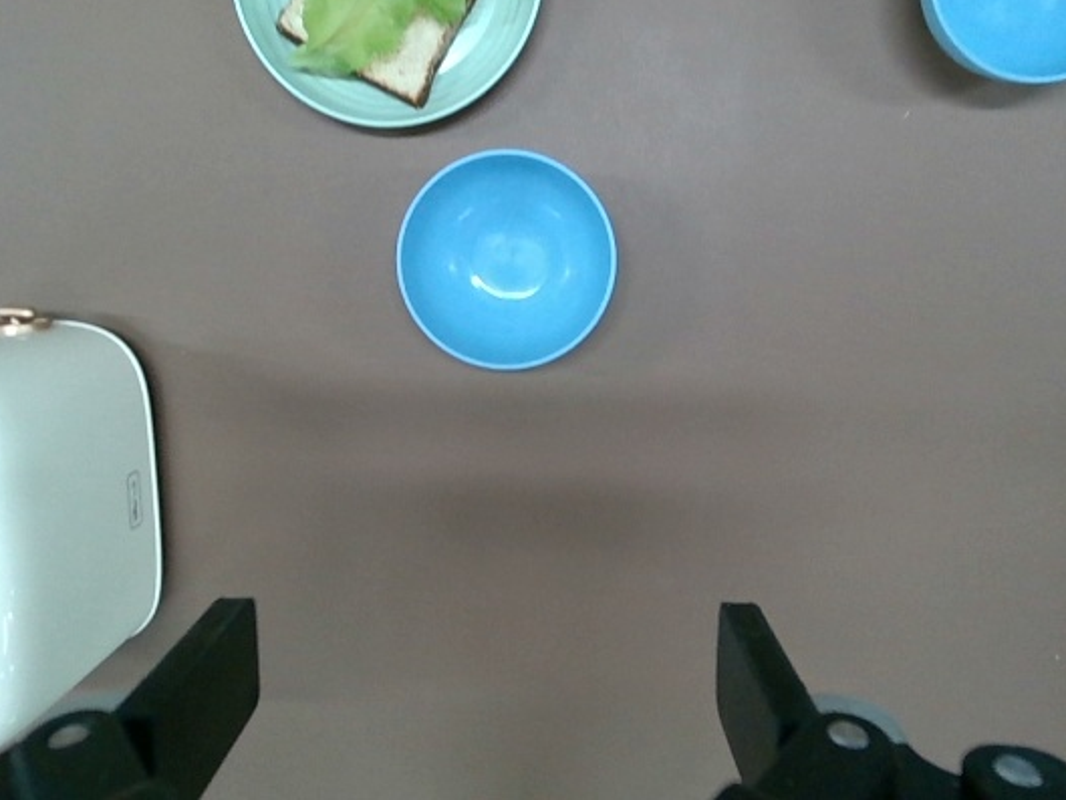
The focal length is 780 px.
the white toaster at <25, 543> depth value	41.5 cm
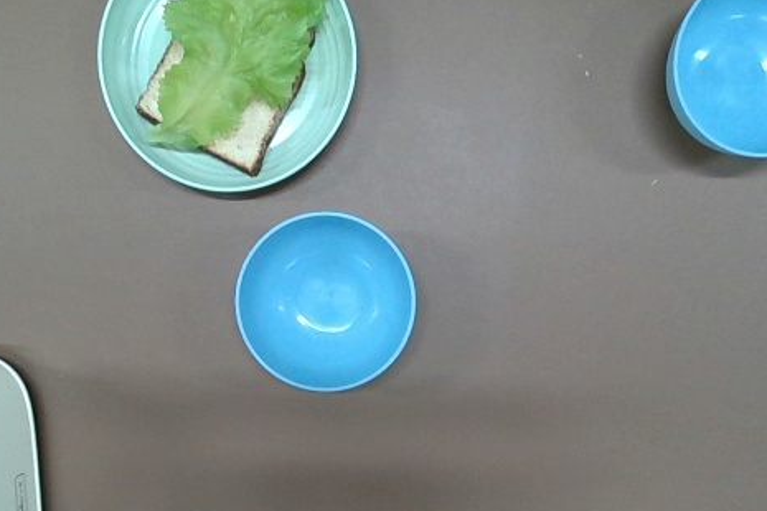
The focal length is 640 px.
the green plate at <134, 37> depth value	50.0 cm
